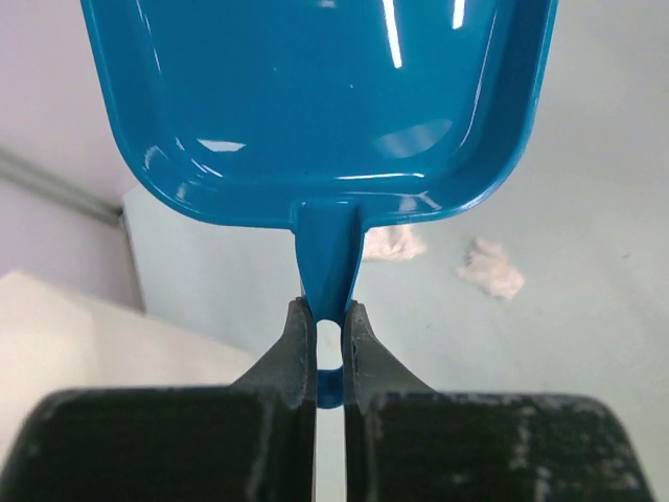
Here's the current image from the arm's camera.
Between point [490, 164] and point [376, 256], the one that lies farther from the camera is point [376, 256].
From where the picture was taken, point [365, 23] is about 123 mm away.
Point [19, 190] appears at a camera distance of 568 mm.
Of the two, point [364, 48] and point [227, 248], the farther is point [227, 248].
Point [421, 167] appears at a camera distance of 135 mm.
